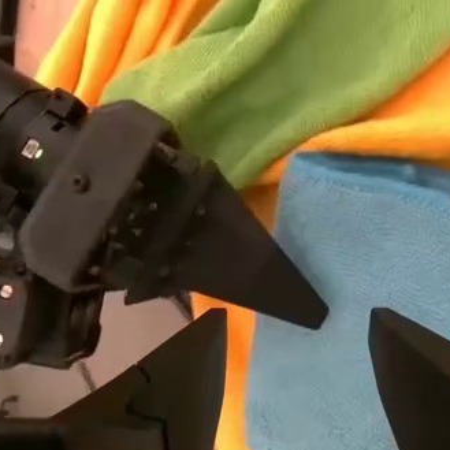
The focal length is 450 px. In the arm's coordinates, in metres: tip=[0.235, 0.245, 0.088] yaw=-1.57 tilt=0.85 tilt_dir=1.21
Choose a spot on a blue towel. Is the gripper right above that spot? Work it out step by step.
Blue towel: at (395, 246)
Where the gripper would land: (439, 288)
Gap right in the picture: about -0.017 m
Gap up in the picture: about 0.014 m
Picture right, in the arm's axes = (cos(yaw), sin(yaw)) = (cos(-1.57), sin(-1.57)) = (0.001, -1.000)
Picture up, in the arm's axes = (-sin(yaw), cos(yaw)) = (1.000, 0.001)
Move = gap right * picture right + gap up * picture up = -0.017 * (0.001, -1.000) + 0.014 * (1.000, 0.001) = (0.014, 0.017) m
Goal = tip + move = (0.235, 0.245) + (0.014, 0.017) = (0.249, 0.262) m
Distance to move = sqrt(0.014^2 + 0.017^2) = 0.022 m
Lined up (within 0.02 m)? 0.022 >= 0.02, so no
